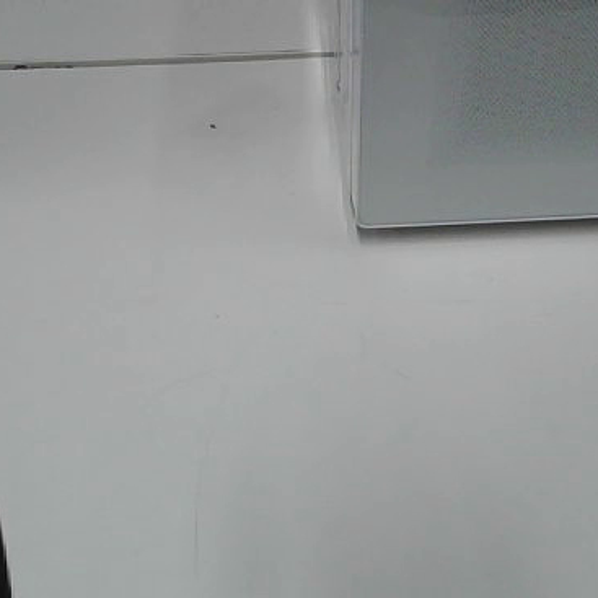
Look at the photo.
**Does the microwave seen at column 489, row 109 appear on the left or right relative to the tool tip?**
right

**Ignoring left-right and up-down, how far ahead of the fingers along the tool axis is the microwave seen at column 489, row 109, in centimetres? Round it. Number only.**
39

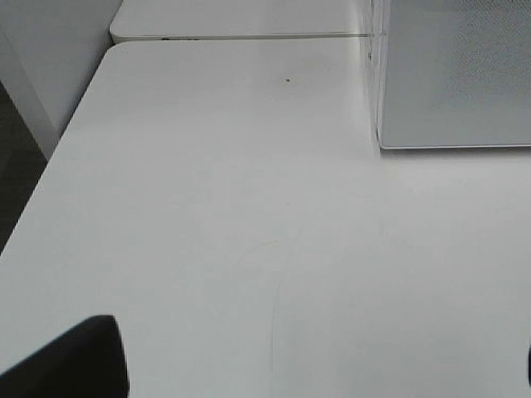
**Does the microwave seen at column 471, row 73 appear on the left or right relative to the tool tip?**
right

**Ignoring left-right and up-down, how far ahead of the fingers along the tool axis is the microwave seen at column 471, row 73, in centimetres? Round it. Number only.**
39

